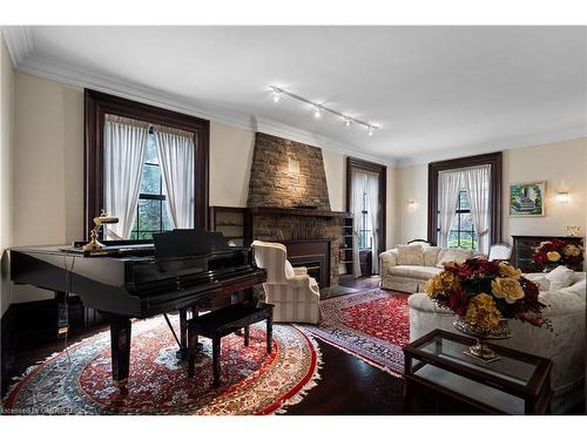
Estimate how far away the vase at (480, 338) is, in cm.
171.9
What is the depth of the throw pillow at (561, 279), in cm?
258.0
